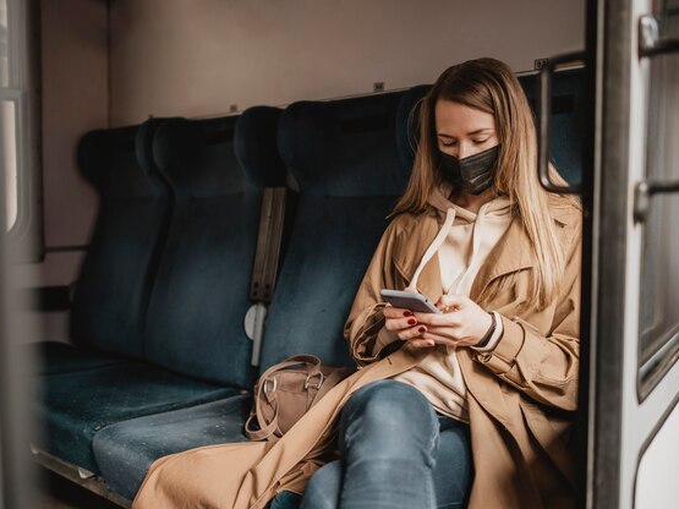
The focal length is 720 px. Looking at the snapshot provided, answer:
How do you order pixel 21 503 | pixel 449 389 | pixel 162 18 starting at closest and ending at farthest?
pixel 21 503, pixel 449 389, pixel 162 18

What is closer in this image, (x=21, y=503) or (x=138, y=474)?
(x=21, y=503)

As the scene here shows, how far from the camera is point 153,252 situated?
3452 millimetres

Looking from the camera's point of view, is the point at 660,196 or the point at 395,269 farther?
the point at 395,269

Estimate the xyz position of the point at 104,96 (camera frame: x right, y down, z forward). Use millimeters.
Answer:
(-1376, -928, 4226)

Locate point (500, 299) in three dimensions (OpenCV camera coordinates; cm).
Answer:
(41, 11, 184)

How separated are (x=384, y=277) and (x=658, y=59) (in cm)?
104

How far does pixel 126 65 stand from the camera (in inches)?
163

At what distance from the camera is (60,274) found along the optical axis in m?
4.01

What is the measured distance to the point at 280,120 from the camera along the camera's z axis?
281 centimetres

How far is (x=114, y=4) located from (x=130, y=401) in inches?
99.3

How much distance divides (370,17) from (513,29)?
0.68 m

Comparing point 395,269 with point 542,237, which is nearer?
point 542,237

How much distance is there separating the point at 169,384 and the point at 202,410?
430 millimetres

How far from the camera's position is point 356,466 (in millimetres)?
1498

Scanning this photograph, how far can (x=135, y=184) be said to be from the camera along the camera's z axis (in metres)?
3.75

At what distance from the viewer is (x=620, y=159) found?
3.52ft

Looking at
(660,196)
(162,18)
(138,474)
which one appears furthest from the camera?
(162,18)

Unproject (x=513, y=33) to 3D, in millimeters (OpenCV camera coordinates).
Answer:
(617, -785, 2572)

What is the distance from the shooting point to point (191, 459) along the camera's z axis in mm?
1924

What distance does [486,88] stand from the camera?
193 centimetres

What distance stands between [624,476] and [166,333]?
2355 millimetres

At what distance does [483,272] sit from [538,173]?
0.64 m
